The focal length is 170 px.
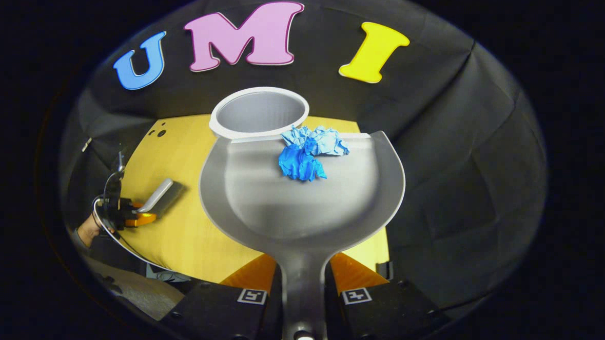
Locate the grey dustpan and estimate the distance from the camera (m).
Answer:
(279,204), 0.170 m

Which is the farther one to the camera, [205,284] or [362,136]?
[362,136]

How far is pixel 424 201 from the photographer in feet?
1.412

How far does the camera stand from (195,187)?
27.9 cm

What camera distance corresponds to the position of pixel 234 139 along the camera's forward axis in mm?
199

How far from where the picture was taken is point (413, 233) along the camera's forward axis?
0.410 m

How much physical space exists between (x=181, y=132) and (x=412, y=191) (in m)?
0.752

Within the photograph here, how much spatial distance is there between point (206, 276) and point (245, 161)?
0.760ft

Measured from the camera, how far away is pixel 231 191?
17.4cm

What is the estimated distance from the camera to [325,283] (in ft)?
0.262

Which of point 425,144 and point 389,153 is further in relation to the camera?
point 425,144

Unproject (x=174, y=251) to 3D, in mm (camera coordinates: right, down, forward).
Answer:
(-237, 166, 194)

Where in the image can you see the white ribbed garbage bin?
(258, 112)

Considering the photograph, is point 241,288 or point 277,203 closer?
point 241,288

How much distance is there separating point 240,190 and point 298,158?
0.255 ft

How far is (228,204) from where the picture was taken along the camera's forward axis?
16.2 centimetres

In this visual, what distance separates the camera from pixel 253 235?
141 millimetres

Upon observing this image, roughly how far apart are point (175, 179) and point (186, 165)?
0.044 meters

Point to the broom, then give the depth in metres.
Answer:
(160,195), 0.202 metres

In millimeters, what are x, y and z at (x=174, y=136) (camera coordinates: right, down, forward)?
(-363, -114, 353)
